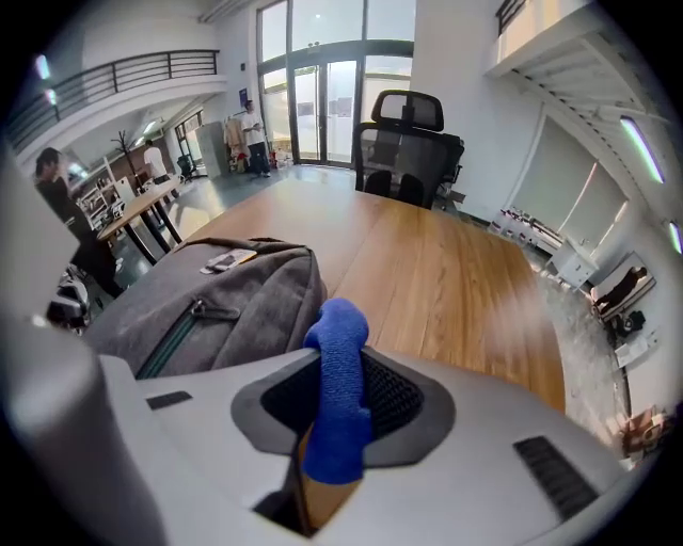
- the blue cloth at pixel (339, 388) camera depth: 0.081 meters
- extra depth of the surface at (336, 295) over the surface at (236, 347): 0.170 meters
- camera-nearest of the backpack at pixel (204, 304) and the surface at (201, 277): the backpack at pixel (204, 304)
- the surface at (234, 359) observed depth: 0.089 meters
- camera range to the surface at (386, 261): 0.323 meters
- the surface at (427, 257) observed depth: 0.337 meters
